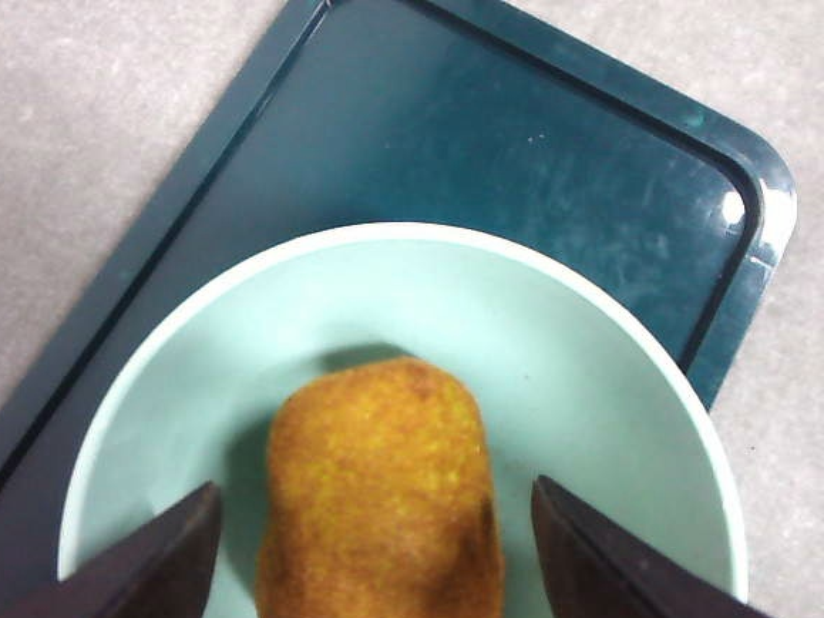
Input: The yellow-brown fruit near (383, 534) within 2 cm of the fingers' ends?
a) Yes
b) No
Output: a
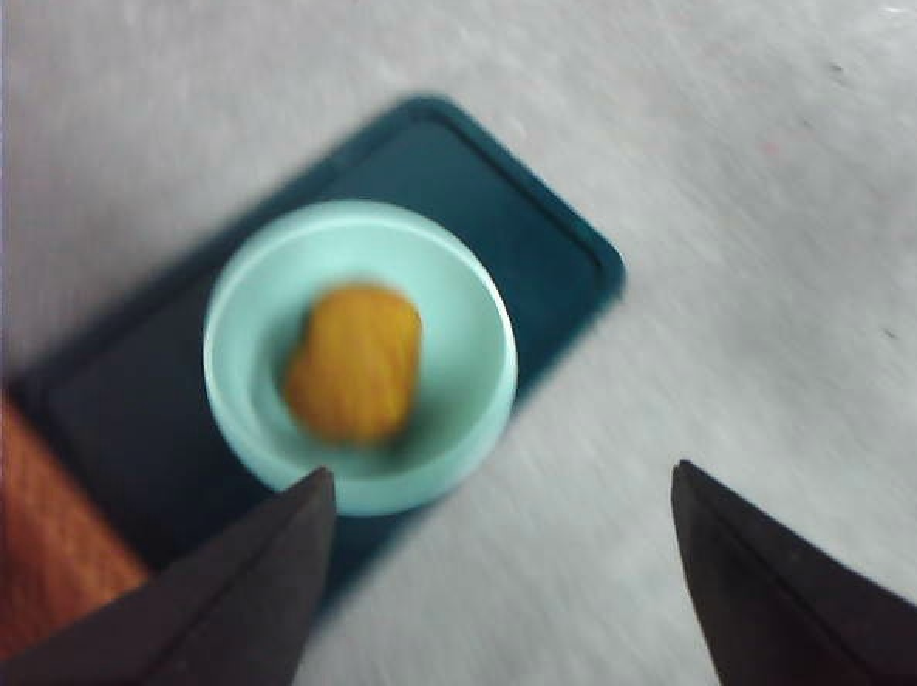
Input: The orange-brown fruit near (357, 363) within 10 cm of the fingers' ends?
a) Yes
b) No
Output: b
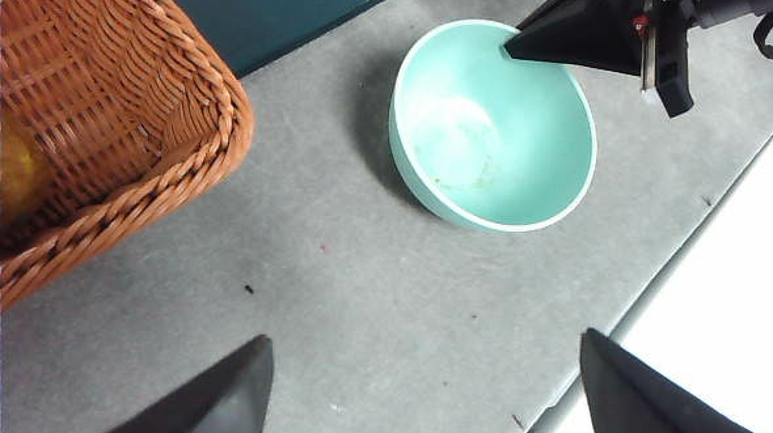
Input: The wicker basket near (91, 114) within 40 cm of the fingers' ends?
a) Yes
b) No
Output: a
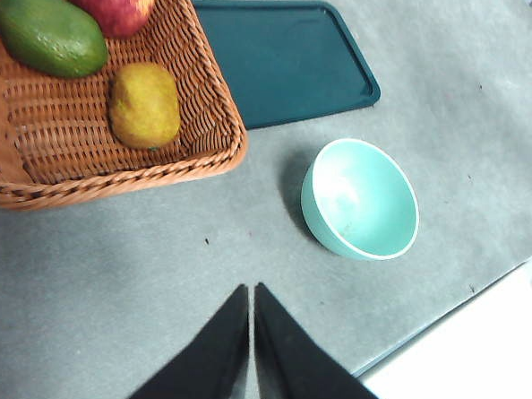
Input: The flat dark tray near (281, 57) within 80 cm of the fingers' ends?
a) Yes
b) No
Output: a
